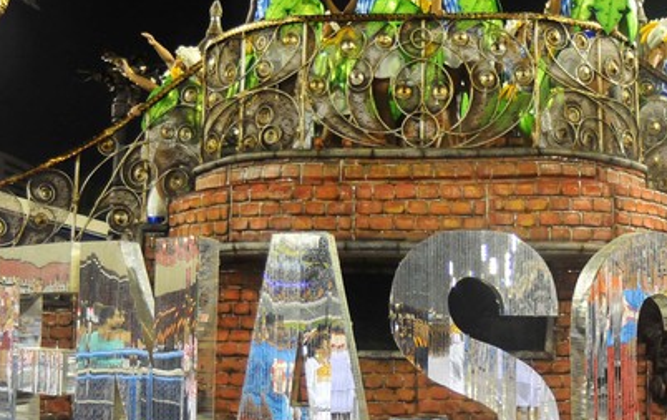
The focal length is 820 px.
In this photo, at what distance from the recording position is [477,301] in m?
6.09

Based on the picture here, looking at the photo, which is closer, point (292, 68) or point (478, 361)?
point (478, 361)

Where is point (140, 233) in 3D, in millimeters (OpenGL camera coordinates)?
(-1604, -192, -6996)

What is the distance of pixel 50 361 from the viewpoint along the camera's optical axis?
4773mm

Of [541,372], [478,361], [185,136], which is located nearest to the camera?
[478,361]

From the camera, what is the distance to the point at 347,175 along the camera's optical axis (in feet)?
18.8

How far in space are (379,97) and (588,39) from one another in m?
1.64

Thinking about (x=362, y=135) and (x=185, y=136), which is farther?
(x=185, y=136)

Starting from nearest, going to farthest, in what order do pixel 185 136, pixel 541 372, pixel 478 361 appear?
1. pixel 478 361
2. pixel 541 372
3. pixel 185 136

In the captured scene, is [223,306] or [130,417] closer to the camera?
[130,417]

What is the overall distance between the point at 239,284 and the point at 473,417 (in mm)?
1953

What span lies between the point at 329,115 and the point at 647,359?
303cm

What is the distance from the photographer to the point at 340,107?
619 cm

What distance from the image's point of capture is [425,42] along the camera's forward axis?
5.76 metres

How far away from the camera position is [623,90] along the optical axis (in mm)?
6164

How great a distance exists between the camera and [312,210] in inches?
225

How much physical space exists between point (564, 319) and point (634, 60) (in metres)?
2.09

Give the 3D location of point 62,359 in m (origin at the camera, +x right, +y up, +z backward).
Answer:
(-1.50, -0.83, -4.72)

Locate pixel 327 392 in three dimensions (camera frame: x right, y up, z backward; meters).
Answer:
(-0.02, -0.85, -3.84)

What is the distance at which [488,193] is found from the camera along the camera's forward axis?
18.3 feet

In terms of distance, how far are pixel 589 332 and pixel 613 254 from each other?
40 centimetres

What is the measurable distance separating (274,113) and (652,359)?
3.38 m

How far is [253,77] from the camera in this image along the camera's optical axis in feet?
20.6
